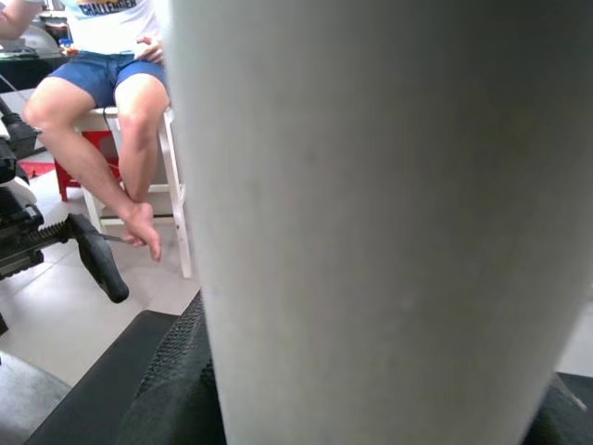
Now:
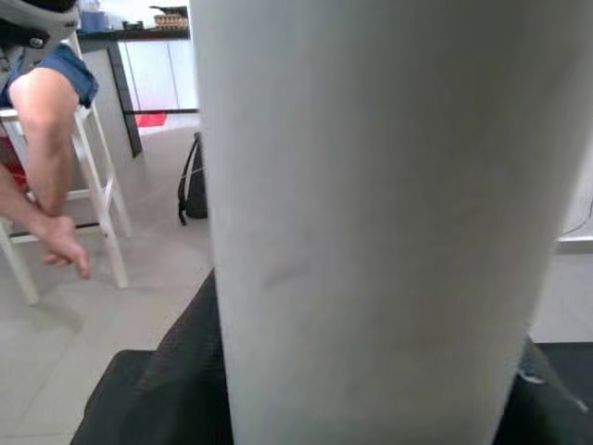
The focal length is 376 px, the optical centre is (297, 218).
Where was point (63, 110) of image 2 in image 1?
[154, 110]
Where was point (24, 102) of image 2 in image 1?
[123, 102]
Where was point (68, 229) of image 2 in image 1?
[147, 215]
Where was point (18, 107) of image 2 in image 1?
[119, 106]
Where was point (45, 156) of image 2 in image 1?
[134, 149]
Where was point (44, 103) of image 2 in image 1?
[140, 103]
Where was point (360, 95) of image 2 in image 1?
out of view
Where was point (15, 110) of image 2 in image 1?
[117, 109]
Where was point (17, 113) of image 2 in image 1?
[117, 111]
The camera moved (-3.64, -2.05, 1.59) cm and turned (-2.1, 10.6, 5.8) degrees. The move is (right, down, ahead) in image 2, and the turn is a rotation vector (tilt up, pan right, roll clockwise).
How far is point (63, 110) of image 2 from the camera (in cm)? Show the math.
Same point in image 1: (154, 110)
Lens distortion: small
With the camera's turn undone = (154, 110) rotated by (2.1, -10.6, -5.8) degrees = (53, 104)
Parallax in x = 53 - 63 = -10 px
Pixels from centre = 53 - 297 = -244 px
Depth = (focal length × move right - pixels from centre × move ahead) / parallax = (376 × (-3.64) - (-244) × 1.59) / (-10) = (-1368.64 - (-387.96)) / (-10) = -980.68 / (-10) = 98.1 cm
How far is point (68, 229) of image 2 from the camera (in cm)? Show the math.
Same point in image 1: (147, 215)
Lens distortion: small
With the camera's turn undone = (147, 215) rotated by (2.1, -10.6, -5.8) degrees = (59, 221)
Parallax in x = 59 - 68 = -9 px, too small to triangulate
Estimated depth ≈ 94.8 cm
